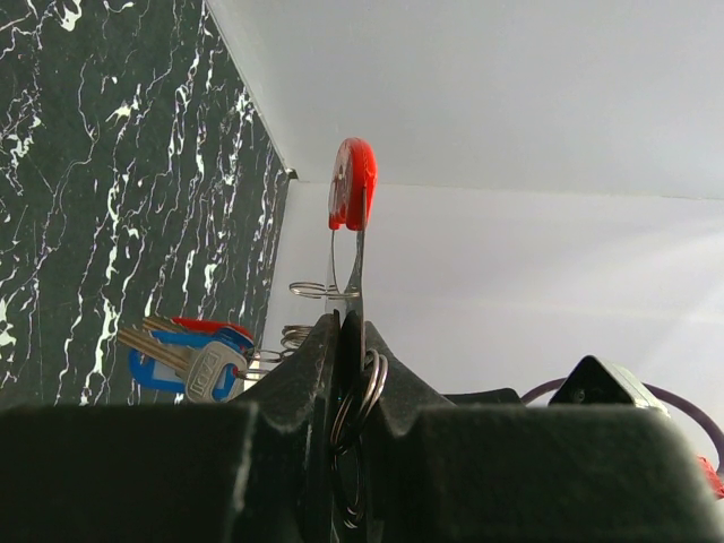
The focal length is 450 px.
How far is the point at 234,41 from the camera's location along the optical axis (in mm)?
597

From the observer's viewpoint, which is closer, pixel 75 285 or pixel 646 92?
pixel 75 285

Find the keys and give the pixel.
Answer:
(186, 361)

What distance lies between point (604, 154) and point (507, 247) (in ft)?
0.730

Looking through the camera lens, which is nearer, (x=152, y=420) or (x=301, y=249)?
(x=152, y=420)

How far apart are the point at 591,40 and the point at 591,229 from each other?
368 mm

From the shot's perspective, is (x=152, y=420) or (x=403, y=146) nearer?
(x=152, y=420)

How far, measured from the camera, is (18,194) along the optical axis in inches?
11.48

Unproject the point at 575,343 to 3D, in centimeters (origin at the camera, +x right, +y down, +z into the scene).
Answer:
(37.4, 11.7, 74.5)

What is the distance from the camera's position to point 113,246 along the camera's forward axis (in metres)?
0.386

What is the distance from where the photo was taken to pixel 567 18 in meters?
0.535

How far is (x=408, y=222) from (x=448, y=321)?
8.45 inches

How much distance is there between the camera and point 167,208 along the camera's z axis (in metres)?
0.467

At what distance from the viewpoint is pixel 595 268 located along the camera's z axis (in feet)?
2.593

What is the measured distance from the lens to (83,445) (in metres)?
0.032

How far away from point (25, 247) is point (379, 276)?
60.6 cm

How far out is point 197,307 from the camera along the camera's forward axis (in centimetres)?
53.9

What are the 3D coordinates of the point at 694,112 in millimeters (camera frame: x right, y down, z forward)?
(498, -237, 641)
